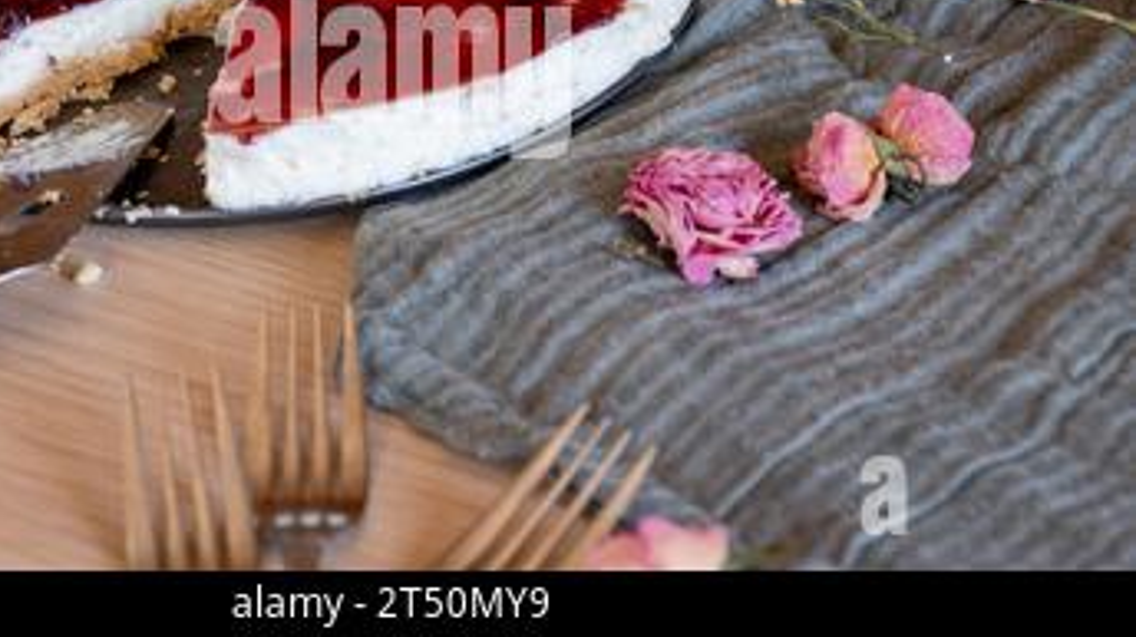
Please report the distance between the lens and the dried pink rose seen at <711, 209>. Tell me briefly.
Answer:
Estimated at 81.7 cm.
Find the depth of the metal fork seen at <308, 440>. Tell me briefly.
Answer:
Somewhere near 77.5 cm.
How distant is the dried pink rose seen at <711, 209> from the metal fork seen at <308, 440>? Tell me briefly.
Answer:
Roughly 11.7 cm.
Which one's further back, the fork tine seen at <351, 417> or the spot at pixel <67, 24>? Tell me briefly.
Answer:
The spot at pixel <67, 24> sits farther back.
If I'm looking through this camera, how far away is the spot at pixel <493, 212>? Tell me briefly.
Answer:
Maybe 84.2 cm.
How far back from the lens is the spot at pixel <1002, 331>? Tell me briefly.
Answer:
It's roughly 80.4 cm from the lens.
